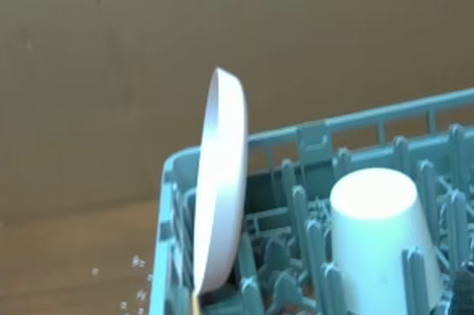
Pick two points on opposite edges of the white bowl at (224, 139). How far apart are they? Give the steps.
Actual size ≈ 16.1 cm
Edge pixels: (213, 289), (229, 73)
Apparent size = √((229 - 213)² + (289 - 73)²) = 217 px
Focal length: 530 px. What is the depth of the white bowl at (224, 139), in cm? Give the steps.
Distance from the camera = focal length · actual size / apparent size = 530 · 16.1 / 217 = 39.3 cm
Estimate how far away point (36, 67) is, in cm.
63.3
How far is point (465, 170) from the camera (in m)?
0.511
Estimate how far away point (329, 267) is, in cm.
32.4
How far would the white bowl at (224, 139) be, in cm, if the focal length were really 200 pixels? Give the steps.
Distance from the camera = focal length · actual size / apparent size = 200 · 16.1 / 217 = 14.8 cm
